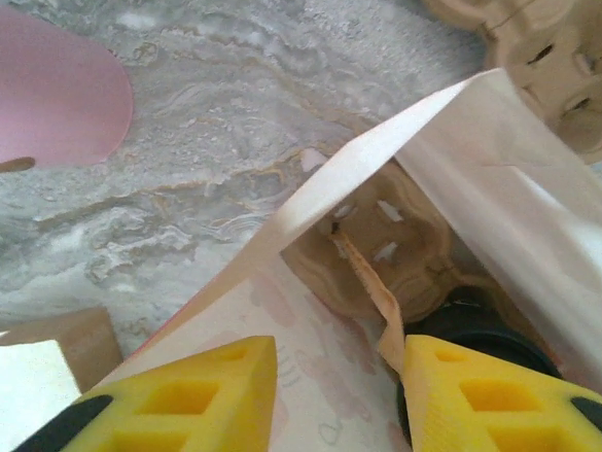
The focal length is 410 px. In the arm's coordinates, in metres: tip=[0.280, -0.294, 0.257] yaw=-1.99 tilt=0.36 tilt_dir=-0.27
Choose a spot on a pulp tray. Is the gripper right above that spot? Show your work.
Pulp tray: at (381, 247)
Spot straight below the gripper: (356, 221)
Gap right in the picture ≈ 0.020 m
Gap up in the picture ≈ -0.021 m
Picture right, in the arm's axes = (cos(yaw), sin(yaw)) = (cos(-1.99), sin(-1.99)) = (-0.407, -0.913)
Picture up, in the arm's axes = (-sin(yaw), cos(yaw)) = (0.913, -0.407)
Move = gap right × picture right + gap up × picture up = 0.020 × (-0.407, -0.913) + (-0.021) × (0.913, -0.407) = (-0.027, -0.010) m
Target = tip + move = (0.280, -0.294) + (-0.027, -0.010) = (0.253, -0.304) m
Distance to move = √((-0.027)² + (-0.010)²) = 0.029 m
Lined up (within 0.02 m)? 0.029 ≥ 0.02, so no
